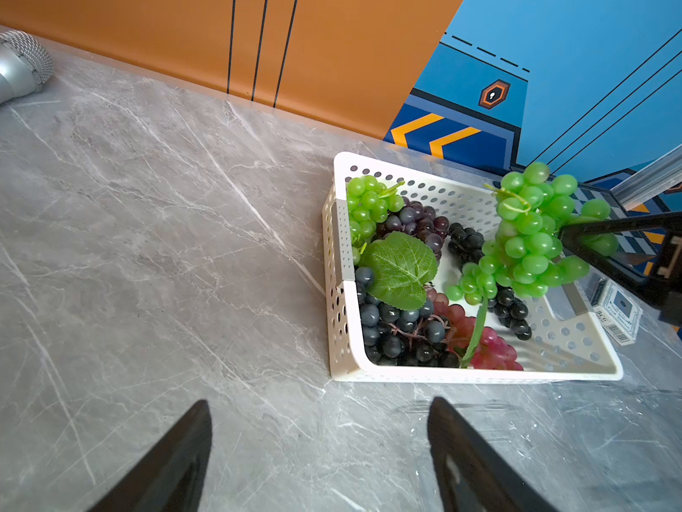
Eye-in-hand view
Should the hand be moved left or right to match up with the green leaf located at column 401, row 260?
right

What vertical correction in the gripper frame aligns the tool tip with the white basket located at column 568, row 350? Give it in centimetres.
14.8 centimetres down

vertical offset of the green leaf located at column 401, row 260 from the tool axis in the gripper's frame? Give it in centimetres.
4.4 centimetres down

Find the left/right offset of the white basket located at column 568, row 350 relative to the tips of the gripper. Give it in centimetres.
27.5 centimetres to the right

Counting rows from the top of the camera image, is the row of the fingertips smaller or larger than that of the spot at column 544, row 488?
smaller

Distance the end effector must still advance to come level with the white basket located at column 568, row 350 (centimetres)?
17.5 centimetres

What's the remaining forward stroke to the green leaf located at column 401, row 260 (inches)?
7.1 inches

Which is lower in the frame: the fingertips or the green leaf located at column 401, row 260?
the fingertips

